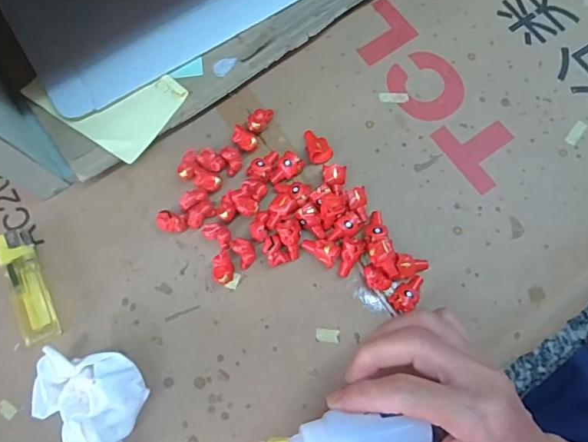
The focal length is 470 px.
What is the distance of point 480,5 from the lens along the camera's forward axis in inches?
14.53

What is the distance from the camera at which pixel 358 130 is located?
346 millimetres

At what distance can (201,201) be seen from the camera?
1.067ft

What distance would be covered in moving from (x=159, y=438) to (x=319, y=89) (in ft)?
0.870

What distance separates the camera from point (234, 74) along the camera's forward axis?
0.345m

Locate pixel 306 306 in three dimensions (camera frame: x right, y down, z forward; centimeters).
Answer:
(0.9, 5.6, 31.3)

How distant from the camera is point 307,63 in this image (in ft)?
1.189

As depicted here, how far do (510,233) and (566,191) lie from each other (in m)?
0.054

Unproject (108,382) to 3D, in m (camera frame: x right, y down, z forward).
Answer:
(-0.109, 0.094, 0.280)

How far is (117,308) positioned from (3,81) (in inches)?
7.43

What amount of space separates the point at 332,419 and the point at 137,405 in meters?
0.124

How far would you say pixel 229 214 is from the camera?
31.9 cm

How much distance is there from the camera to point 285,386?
0.991 ft

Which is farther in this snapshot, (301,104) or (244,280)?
(301,104)

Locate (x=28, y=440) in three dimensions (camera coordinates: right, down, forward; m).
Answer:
(-0.166, 0.137, 0.301)

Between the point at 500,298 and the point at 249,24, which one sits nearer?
the point at 500,298

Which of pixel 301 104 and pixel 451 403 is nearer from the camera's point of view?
pixel 451 403

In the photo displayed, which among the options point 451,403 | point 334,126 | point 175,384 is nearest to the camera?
point 451,403

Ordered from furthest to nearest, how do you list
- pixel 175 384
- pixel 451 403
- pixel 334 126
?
pixel 334 126 > pixel 175 384 > pixel 451 403

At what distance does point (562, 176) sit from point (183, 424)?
30.8 cm

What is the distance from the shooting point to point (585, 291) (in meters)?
0.311

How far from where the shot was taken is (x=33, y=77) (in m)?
0.340

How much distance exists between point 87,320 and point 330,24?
27.8cm
